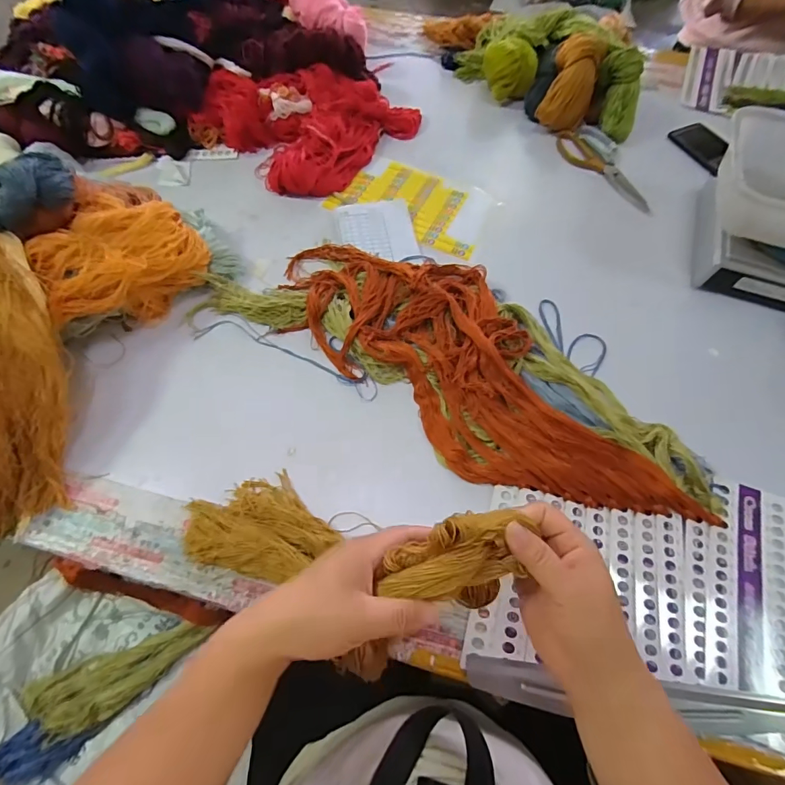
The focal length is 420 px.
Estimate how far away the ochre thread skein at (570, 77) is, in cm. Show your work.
Edges: (589, 34), (554, 133)
Physical size parallel to the image plane ≈ 18.2 cm
Size in pixels = sqrt((589 - 554)^2 + (133 - 34)^2) = 105 px
Depth = focal length * physical size / size in pixels = 420 * 18.2 / 105 = 72.8 cm
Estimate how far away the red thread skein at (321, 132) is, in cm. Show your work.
Edges: (187, 122), (422, 122)
Physical size parallel to the image plane ≈ 40.6 cm
Size in pixels = 422 - 187 = 235 px
Depth = focal length * physical size / size in pixels = 420 * 40.6 / 235 = 72.6 cm
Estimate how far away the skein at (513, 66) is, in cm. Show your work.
Edges: (507, 37), (507, 103)
Physical size parallel to the image plane ≈ 12.2 cm
Size in pixels = 103 - 37 = 66 px
Depth = focal length * physical size / size in pixels = 420 * 12.2 / 66 = 77.6 cm
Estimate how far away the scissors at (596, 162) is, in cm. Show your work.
Edges: (557, 135), (651, 213)
Physical size parallel to the image plane ≈ 20.8 cm
Size in pixels = sqrt((651 - 557)^2 + (213 - 135)^2) = 122 px
Depth = focal length * physical size / size in pixels = 420 * 20.8 / 122 = 71.6 cm
